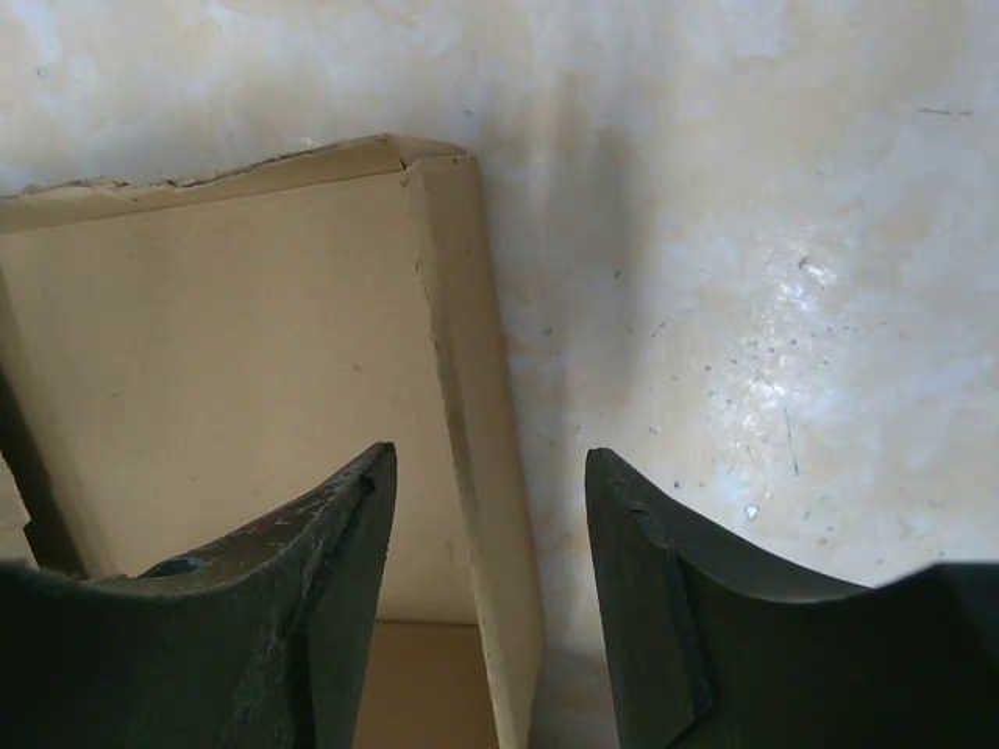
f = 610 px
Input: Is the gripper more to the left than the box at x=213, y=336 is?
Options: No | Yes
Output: No
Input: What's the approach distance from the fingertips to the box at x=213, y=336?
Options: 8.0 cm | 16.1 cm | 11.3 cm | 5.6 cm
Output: 8.0 cm
